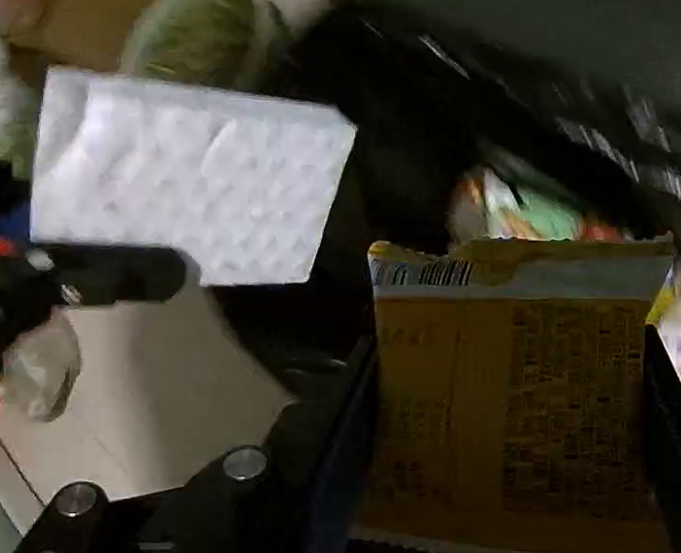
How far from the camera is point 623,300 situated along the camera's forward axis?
0.10 metres

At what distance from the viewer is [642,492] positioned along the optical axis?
0.09 m

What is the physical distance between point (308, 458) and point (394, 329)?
1.35 inches

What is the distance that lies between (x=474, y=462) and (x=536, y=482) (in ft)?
0.04

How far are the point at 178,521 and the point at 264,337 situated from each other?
1.156ft

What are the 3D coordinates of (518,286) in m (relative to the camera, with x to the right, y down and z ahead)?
(0.032, 0.002, 0.105)

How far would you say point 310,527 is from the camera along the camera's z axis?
7.5 cm

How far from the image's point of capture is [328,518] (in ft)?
0.27

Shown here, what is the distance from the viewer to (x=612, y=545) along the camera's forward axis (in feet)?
0.29

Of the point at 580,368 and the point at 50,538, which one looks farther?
the point at 580,368

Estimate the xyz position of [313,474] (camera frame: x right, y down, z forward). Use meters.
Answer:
(-0.005, 0.028, 0.081)

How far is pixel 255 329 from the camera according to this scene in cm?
41.8

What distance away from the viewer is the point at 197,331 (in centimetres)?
85.1

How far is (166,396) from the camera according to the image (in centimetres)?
86.2

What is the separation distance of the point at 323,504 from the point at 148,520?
25 mm

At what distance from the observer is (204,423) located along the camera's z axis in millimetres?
823

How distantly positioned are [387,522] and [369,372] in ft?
0.10

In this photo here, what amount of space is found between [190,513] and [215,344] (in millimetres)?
781

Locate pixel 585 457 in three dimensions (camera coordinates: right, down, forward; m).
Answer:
(0.041, 0.033, 0.095)

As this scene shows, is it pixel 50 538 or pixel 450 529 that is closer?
pixel 50 538
